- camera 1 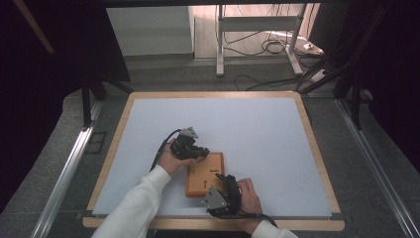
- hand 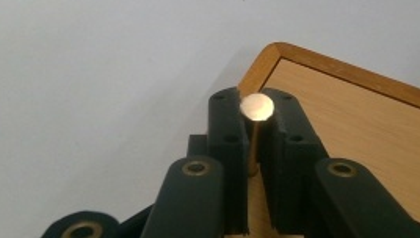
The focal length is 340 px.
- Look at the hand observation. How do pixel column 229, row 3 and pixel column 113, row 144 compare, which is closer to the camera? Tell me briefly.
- Going with pixel column 113, row 144.
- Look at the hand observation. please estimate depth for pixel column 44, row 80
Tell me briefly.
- Roughly 14.4 centimeters.
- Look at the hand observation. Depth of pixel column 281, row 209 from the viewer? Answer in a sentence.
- It's roughly 7.8 centimeters from the lens.
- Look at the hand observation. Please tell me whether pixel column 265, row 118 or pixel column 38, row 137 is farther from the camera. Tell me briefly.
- Looks like pixel column 38, row 137.
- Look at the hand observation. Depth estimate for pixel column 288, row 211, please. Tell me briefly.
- Around 7.8 centimeters.
